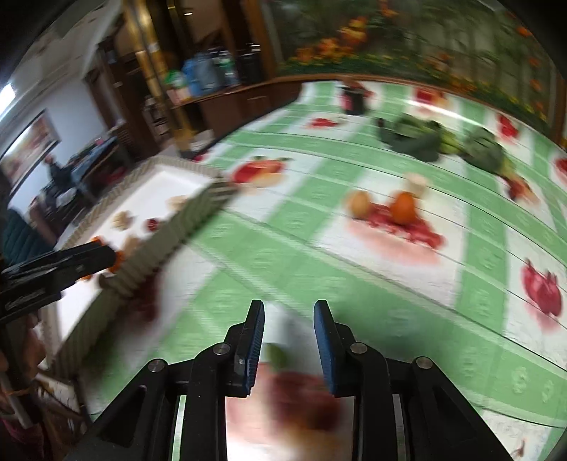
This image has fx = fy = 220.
the surface at column 298, row 281 camera distance: 0.176 m
foreground pick, the surface at column 167, row 265 vs the surface at column 368, row 309: The surface at column 368, row 309
foreground pick, the surface at column 372, row 118 vs the surface at column 113, row 179: The surface at column 372, row 118
